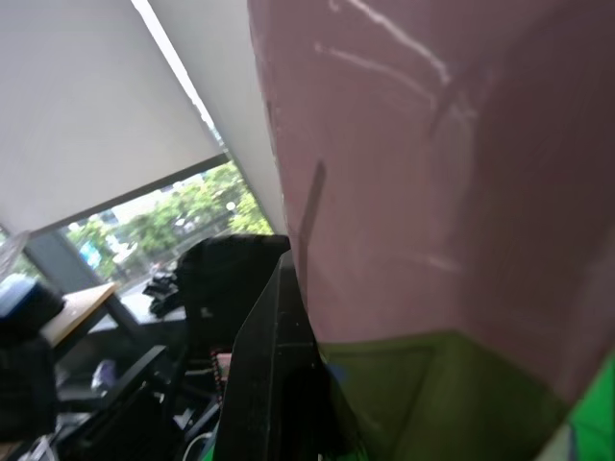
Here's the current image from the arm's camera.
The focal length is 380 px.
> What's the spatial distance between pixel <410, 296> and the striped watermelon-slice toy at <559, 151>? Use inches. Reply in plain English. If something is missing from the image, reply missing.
missing
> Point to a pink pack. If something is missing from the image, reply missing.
<453, 192>
